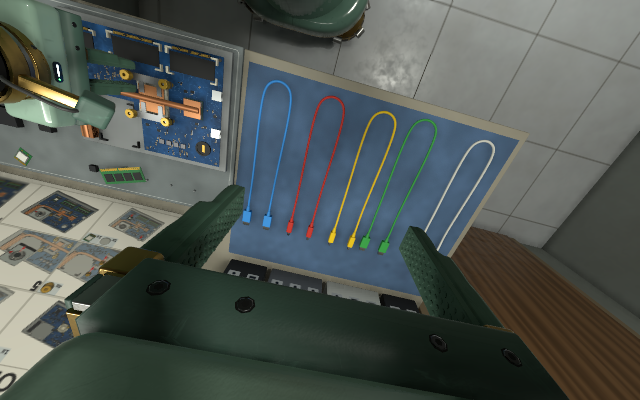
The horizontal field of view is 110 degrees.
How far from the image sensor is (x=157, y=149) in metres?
0.389

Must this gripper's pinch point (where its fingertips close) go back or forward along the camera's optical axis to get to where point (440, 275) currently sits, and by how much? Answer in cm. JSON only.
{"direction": "back", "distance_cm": 4.3}

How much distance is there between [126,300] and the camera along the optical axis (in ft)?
0.161

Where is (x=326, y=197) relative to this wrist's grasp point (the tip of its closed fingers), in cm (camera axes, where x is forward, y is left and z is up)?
(28.8, -0.9, 1.8)

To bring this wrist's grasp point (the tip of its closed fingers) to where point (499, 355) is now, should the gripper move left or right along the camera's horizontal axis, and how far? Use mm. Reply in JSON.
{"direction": "right", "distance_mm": 43}

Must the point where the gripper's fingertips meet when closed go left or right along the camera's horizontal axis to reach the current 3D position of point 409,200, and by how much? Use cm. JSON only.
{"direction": "right", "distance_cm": 16.9}

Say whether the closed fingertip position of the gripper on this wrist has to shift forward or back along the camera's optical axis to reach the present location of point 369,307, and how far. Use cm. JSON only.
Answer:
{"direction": "back", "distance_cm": 8.9}

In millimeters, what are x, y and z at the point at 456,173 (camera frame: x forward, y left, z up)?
(409, -249, 48)

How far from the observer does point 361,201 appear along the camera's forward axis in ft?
1.444

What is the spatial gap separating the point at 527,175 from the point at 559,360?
958 millimetres

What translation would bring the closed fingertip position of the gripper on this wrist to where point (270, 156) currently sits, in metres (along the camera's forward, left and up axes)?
(0.258, 0.094, 0.092)

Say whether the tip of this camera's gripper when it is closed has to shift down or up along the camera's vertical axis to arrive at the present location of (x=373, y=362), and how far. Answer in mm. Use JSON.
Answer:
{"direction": "down", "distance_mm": 23}

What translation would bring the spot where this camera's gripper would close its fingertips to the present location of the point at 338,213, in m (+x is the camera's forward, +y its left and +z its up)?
(0.301, -0.033, -0.014)

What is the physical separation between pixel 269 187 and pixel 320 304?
0.392 m

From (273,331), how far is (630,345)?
4.302 ft

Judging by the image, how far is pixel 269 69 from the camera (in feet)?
1.155

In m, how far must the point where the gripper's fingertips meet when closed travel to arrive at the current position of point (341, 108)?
0.276

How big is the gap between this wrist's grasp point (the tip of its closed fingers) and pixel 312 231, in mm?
315

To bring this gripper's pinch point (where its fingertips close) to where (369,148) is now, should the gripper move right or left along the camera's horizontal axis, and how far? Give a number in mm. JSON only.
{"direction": "right", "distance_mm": 84}

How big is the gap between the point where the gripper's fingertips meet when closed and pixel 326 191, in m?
0.284
